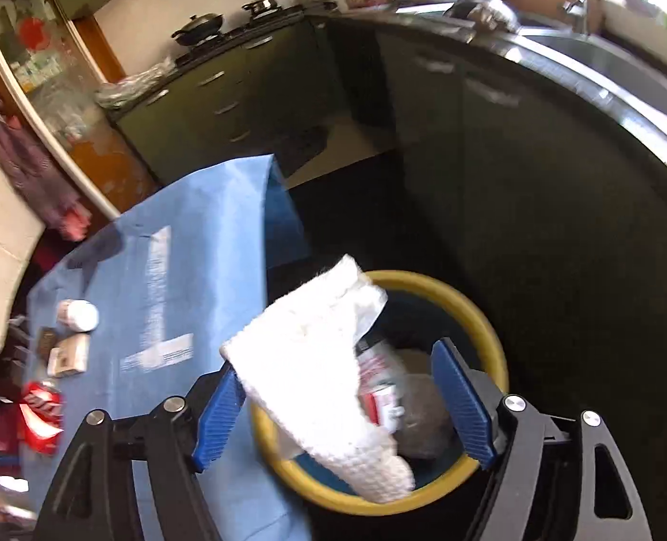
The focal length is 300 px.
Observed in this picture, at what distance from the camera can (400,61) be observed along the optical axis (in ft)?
2.00

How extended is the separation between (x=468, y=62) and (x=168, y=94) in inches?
63.10

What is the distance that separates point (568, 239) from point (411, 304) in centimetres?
29.5

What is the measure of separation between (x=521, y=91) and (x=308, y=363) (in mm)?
445

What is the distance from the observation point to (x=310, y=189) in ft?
4.57

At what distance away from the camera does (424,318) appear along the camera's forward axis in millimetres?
304

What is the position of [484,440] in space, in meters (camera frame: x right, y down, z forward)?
(0.042, 0.048, 0.065)

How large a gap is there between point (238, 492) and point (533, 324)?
640mm

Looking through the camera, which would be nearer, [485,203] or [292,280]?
[485,203]

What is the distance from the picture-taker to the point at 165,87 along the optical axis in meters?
1.22

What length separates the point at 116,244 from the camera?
0.39m

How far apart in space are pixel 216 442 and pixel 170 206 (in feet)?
1.29

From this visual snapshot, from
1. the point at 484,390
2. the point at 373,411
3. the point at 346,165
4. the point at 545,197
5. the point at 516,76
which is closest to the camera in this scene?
the point at 484,390

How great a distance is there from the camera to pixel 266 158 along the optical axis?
17.29 inches

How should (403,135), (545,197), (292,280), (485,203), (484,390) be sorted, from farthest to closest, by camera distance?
(292,280) → (403,135) → (485,203) → (545,197) → (484,390)

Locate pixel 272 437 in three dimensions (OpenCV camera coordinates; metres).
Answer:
(-0.056, 0.151, 0.234)

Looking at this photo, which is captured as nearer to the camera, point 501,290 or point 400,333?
point 400,333

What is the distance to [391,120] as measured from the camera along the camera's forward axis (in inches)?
36.57

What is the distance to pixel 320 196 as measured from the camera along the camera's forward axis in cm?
134.9

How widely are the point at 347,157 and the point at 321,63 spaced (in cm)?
61.9

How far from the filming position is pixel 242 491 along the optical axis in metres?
0.19

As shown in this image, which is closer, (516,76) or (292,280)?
(516,76)

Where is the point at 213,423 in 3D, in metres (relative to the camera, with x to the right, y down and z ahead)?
(-0.037, 0.046, 0.076)
